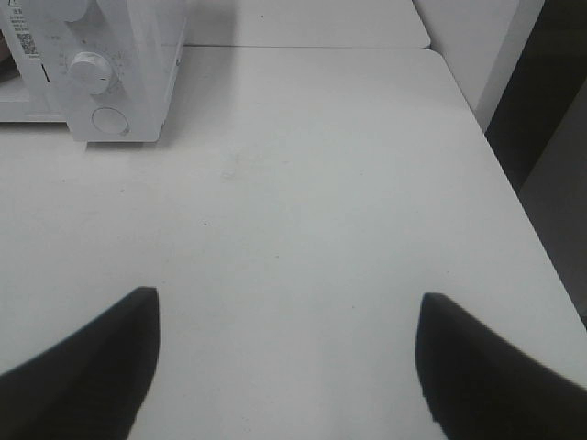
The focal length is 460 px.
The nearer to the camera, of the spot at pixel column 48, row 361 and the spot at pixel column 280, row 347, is the spot at pixel column 48, row 361.
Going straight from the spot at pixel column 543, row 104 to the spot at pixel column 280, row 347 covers one hundred twenty-eight centimetres.
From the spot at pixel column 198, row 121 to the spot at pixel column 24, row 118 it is eighteen centimetres.
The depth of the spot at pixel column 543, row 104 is one hundred thirty-three centimetres.
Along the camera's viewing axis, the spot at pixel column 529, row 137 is one hundred twenty-six centimetres out.
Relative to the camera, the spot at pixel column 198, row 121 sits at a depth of fifty-five centimetres.
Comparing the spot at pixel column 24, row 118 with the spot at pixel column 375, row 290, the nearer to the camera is the spot at pixel column 375, row 290.
